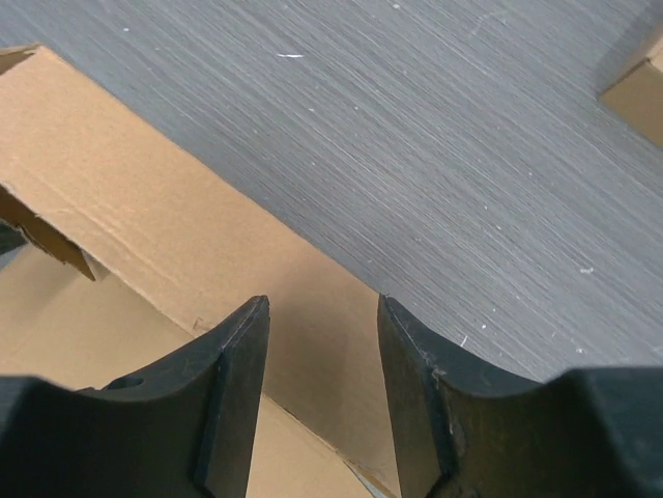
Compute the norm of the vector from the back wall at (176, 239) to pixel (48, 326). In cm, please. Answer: 24.3 cm
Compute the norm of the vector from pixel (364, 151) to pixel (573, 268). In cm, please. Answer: 21.8 cm
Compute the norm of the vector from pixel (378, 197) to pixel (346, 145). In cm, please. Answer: 5.7 cm
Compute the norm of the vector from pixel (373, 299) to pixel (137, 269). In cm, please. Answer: 9.5 cm
